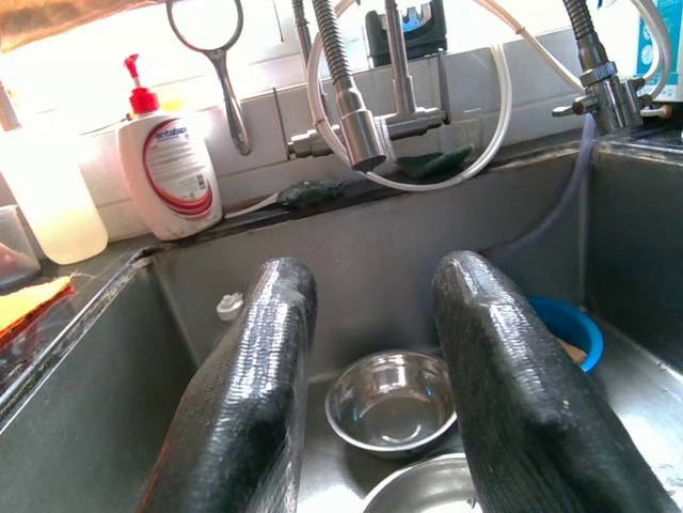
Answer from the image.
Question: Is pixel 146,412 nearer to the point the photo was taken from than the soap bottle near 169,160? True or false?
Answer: True

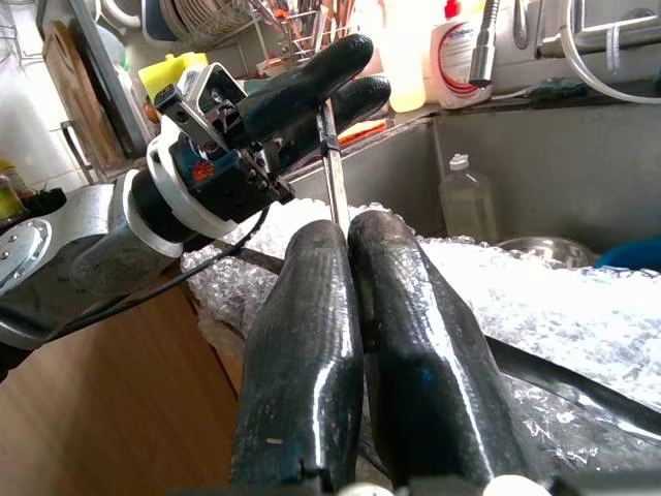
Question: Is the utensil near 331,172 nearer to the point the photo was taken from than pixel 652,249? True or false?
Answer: True

